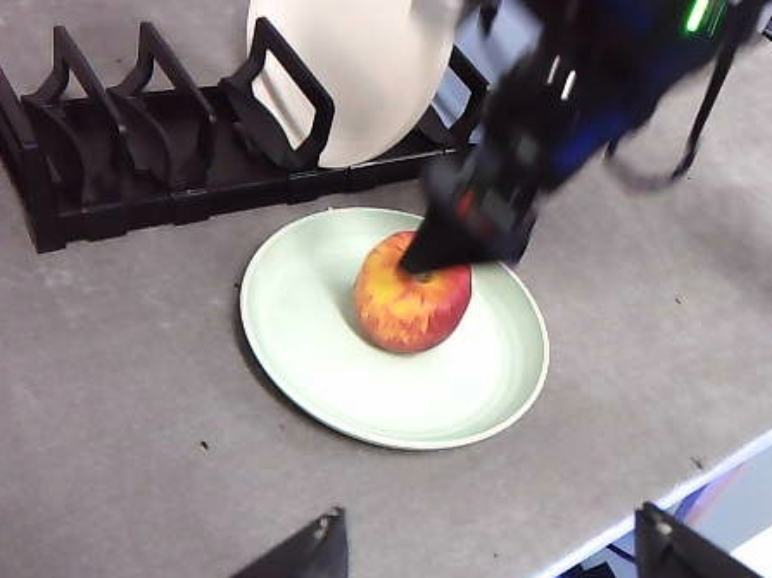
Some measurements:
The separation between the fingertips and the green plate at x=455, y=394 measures 36.8 centimetres.
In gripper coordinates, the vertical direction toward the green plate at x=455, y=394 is down.
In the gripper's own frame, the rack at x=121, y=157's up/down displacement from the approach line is 2.8 centimetres up.
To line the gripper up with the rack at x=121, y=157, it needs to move 22.0 centimetres to the left.
